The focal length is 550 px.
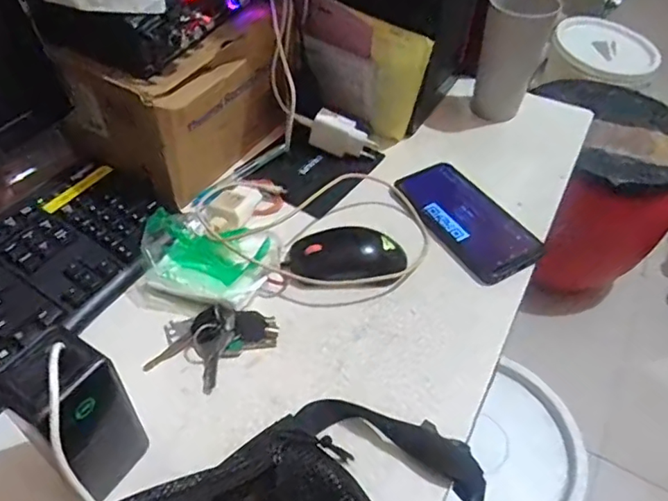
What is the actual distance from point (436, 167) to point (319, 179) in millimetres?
139

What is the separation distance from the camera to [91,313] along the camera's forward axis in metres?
0.480

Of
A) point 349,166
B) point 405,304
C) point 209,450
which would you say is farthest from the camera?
point 349,166

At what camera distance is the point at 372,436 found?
1.392 ft

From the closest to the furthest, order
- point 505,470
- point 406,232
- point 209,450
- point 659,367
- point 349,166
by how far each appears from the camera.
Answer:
1. point 209,450
2. point 406,232
3. point 349,166
4. point 505,470
5. point 659,367

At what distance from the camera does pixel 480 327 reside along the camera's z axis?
1.669 feet

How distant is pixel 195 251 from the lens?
0.517 metres

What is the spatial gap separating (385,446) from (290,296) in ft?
0.539

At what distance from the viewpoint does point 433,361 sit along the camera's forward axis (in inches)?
18.76

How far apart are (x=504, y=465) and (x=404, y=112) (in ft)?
1.725

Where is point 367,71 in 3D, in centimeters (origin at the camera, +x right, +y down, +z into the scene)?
(3.7, -20.2, 61.8)

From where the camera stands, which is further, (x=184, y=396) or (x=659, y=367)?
(x=659, y=367)

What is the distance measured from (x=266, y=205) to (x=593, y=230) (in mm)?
933

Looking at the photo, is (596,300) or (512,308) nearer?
(512,308)

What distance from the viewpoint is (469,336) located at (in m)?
0.499

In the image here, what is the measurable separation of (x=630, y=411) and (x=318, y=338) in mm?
1361

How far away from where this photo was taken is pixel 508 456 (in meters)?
0.812

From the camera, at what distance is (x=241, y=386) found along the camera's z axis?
0.452 meters

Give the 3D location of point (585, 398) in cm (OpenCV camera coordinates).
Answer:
(71.3, 42.0, 157.8)

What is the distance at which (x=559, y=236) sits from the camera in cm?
131.7

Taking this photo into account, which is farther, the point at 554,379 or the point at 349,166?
the point at 554,379

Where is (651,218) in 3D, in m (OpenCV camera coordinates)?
(0.667, -0.068, 1.176)

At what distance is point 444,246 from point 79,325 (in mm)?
354
